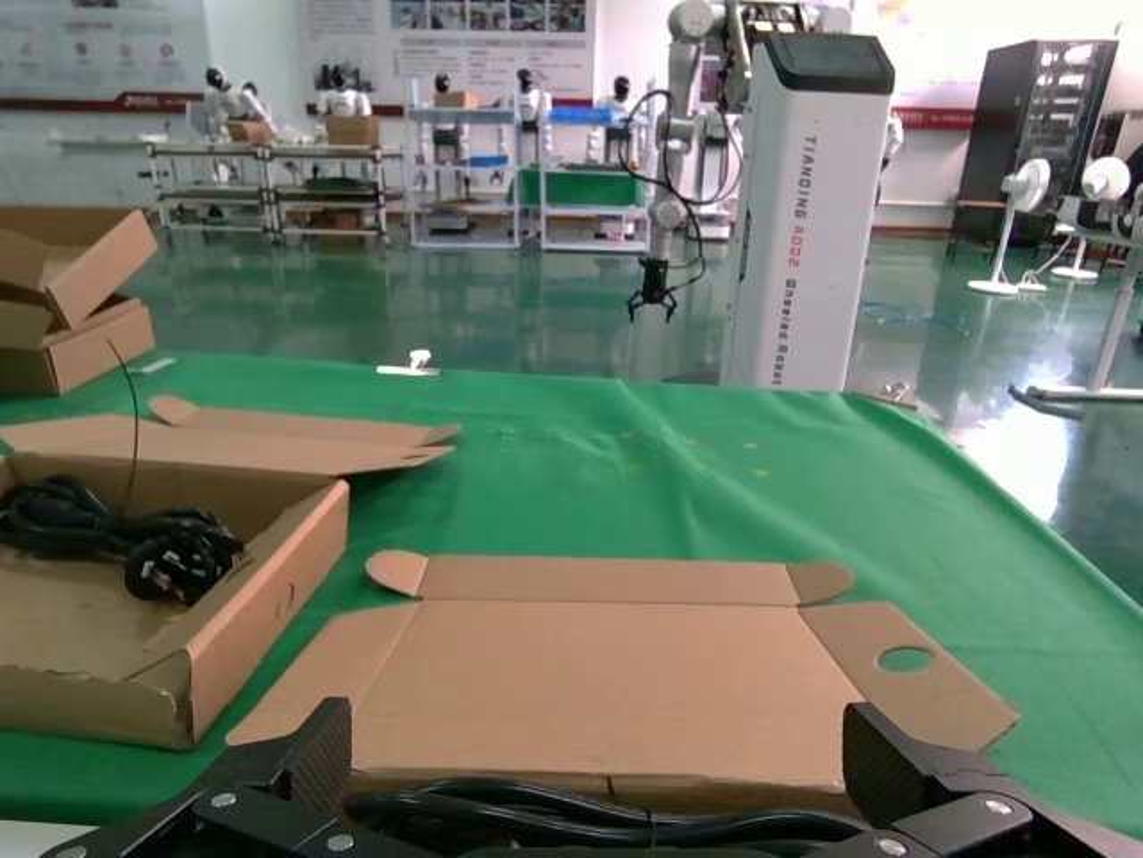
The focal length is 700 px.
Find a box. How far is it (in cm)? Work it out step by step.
Position in the image: (649, 683)
Edges: (282, 676), (989, 691)
Size in the image = √((989 - 282)² + (691 - 676)²) = 707 px
Real size ≈ 33.9 cm
Distance from the camera = focal length × real size / size in the image = 700 × 33.9 / 707 = 33.6 cm
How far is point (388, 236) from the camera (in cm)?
554.6
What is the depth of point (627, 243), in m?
5.171
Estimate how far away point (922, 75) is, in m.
5.199
